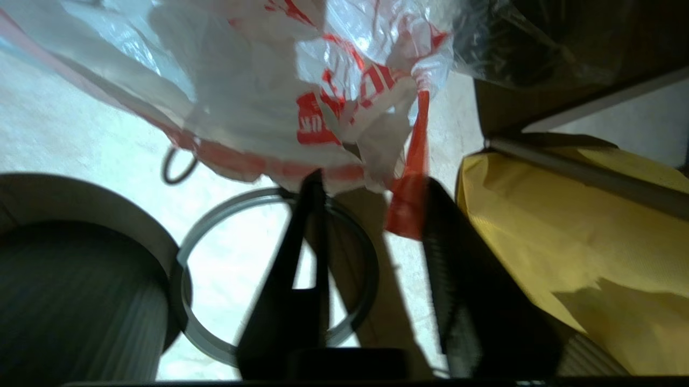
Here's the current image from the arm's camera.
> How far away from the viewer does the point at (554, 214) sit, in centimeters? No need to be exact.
31cm
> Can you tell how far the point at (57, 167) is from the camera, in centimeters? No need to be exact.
34cm
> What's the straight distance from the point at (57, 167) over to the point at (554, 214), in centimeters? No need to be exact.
48cm
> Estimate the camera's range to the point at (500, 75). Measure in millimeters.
382mm
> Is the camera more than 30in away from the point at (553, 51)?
Nope
